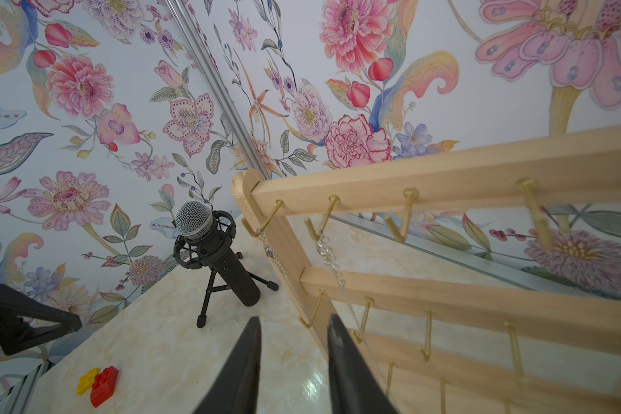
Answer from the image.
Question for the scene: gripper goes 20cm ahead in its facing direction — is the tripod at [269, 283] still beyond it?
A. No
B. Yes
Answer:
B. Yes
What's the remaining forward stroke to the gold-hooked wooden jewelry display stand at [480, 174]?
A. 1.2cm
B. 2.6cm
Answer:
B. 2.6cm
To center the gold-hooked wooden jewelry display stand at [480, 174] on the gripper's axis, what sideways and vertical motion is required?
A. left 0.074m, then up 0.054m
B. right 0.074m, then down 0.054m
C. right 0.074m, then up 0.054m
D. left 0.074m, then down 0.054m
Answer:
C. right 0.074m, then up 0.054m
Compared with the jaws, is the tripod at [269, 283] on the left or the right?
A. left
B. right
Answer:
A. left
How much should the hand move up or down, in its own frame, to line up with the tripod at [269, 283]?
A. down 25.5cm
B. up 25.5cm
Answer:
A. down 25.5cm
